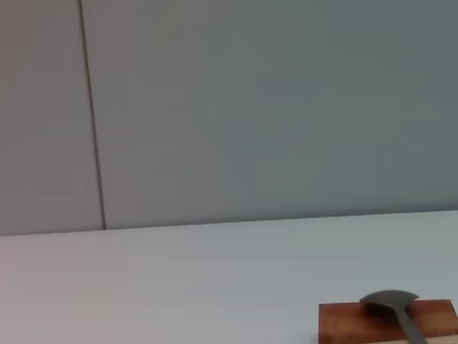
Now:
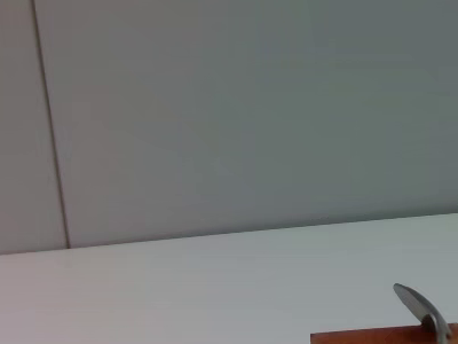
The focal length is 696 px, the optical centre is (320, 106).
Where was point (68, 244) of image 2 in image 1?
[104, 226]
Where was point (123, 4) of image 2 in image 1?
[160, 9]
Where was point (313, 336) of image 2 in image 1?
[321, 306]
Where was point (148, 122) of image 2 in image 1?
[180, 116]
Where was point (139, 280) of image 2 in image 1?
[168, 259]
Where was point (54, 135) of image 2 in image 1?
[95, 127]
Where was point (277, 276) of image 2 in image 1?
[293, 260]
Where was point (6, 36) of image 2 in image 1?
[55, 35]
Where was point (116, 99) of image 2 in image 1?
[151, 95]
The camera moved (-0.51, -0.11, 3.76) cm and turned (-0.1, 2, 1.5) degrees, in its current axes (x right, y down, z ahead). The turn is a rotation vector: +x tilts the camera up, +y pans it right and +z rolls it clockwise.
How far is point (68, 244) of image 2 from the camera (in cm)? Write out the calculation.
Same point in image 1: (104, 226)
Lens distortion: small
Corrected for the turn = (104, 226) rotated by (0.1, -2, -1.5) degrees = (80, 232)
Shift in x = 80 - 68 = 12 px
Pixels from centre = 80 - 320 = -240 px
Depth = (focal length * move right - pixels from centre * move ahead) / shift = (696 * (-0.51) - (-240) * 3.76) / 12 = (-354.96 - (-902.4)) / 12 = 547.44 / 12 = 45.6 cm
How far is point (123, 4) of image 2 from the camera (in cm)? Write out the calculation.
Same point in image 1: (160, 9)
Lens distortion: small
Corrected for the turn = (160, 9) rotated by (0.1, -2, -1.5) degrees = (132, 11)
Shift in x = 132 - 123 = 9 px, too small to triangulate
Estimated depth: about 41.9 cm
